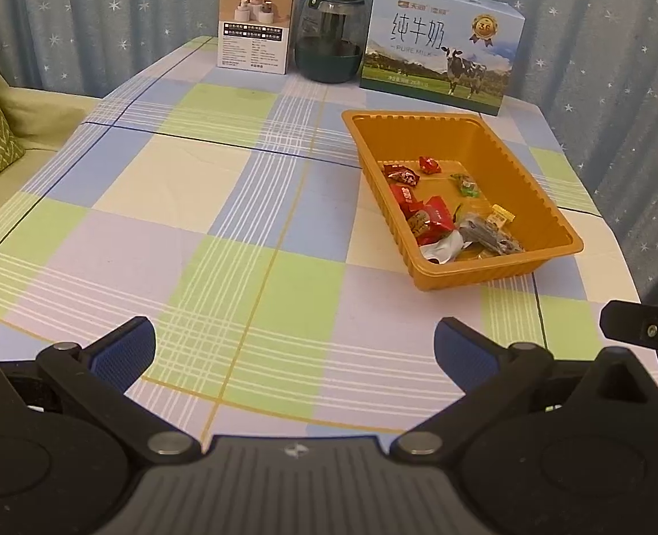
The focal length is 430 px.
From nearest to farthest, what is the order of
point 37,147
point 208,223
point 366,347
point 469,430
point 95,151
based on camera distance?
point 469,430, point 366,347, point 208,223, point 95,151, point 37,147

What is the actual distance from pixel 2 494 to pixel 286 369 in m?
0.309

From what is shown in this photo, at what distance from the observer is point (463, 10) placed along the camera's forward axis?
60.5 centimetres

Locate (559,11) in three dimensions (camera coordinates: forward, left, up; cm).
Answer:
(71.1, -52.2, 53.5)

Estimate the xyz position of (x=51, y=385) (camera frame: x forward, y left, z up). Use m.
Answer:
(0.076, 0.059, -0.028)

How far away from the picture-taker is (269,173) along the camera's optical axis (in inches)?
20.42

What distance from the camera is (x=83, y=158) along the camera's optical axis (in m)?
0.490

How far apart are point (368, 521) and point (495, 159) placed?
55.0 cm

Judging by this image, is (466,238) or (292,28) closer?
(466,238)

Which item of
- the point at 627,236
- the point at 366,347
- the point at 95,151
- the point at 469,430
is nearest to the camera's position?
the point at 469,430

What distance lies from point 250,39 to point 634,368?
77.7 centimetres

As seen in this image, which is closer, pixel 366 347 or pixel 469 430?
pixel 469 430

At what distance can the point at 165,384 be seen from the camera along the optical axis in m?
0.317

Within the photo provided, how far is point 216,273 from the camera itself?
40.2 cm

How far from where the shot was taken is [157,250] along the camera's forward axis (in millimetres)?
410

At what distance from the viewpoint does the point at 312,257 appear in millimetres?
435

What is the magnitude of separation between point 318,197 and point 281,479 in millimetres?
459

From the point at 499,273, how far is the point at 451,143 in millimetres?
235

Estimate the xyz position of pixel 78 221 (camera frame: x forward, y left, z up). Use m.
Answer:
(0.416, 0.278, 0.045)

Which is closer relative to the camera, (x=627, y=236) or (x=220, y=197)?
(x=220, y=197)

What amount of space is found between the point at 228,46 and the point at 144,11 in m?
0.403

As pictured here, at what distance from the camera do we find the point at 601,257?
497 millimetres

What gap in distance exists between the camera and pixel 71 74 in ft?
3.322
